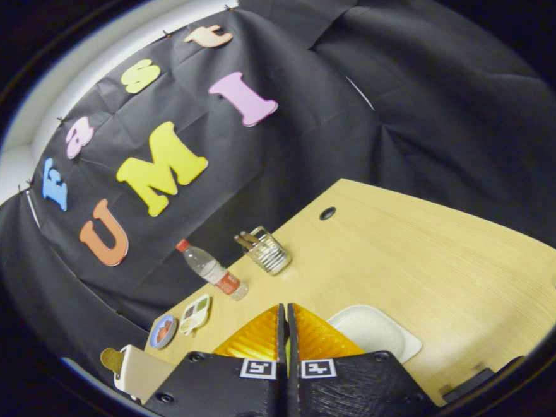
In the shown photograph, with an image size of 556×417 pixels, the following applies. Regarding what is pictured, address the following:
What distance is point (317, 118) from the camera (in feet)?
2.52

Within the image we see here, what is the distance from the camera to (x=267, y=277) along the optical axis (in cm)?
52.2

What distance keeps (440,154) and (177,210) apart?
108.2cm

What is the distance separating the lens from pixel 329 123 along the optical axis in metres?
0.77

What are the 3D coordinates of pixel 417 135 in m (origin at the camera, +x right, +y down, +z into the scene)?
(0.537, -0.337, 0.609)

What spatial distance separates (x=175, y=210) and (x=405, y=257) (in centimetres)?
81.1

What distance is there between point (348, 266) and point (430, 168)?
2.221 feet

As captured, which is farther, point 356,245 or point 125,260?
point 125,260

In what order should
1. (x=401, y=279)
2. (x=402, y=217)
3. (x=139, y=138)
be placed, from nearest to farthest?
(x=401, y=279) < (x=402, y=217) < (x=139, y=138)

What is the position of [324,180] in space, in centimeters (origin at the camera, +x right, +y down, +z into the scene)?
(19.8, -13.8, 84.9)

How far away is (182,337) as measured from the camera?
474mm

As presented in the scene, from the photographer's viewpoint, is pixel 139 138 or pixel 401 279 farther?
pixel 139 138

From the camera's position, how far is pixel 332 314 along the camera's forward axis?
277 mm

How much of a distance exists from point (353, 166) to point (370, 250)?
1.901 ft

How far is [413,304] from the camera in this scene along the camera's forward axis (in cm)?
19.5

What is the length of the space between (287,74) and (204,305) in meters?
1.07

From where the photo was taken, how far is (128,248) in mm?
740

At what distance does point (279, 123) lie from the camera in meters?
0.77

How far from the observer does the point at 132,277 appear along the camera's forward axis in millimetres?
752

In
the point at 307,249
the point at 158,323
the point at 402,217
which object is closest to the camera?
the point at 402,217

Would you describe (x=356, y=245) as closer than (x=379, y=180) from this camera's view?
Yes

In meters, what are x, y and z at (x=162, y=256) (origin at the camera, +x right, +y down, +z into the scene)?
(-0.525, 0.239, 0.783)

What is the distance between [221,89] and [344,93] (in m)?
0.53
